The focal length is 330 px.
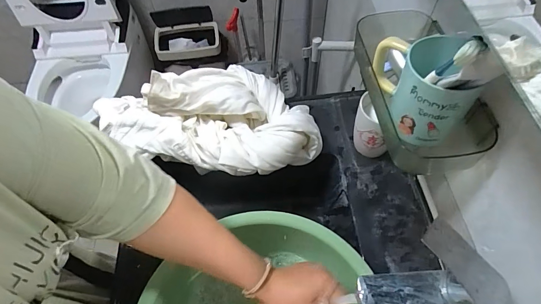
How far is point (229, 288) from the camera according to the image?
552mm

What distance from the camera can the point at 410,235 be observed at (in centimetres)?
50.1

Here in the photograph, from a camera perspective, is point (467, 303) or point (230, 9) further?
point (230, 9)

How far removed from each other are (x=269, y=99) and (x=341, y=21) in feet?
1.773

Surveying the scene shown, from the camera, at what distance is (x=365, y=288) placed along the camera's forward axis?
13.51 inches

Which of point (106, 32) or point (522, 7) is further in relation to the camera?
point (522, 7)

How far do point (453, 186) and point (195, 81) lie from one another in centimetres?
43.9

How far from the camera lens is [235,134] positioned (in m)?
0.541

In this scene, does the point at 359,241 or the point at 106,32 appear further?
the point at 106,32

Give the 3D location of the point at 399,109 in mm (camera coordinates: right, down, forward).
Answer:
(151, -50, 382)

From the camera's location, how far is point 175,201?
1.190ft

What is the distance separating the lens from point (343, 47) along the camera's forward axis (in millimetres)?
816

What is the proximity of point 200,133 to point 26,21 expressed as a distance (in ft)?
4.354

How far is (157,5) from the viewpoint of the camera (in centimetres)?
154.7

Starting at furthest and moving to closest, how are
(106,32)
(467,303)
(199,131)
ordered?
(106,32) > (199,131) > (467,303)

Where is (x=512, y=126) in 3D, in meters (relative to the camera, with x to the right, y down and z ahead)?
(0.247, -0.026, 0.333)

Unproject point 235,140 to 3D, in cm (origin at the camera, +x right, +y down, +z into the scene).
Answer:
(-5.8, -1.9, 53.3)

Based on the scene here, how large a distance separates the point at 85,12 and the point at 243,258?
4.589ft

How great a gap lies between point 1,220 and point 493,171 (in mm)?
474

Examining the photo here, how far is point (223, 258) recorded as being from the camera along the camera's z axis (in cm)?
37.5

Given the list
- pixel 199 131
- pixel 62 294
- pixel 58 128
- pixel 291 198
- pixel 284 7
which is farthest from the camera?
pixel 284 7

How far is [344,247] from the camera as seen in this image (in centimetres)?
46.2

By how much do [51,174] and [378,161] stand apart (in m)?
0.487
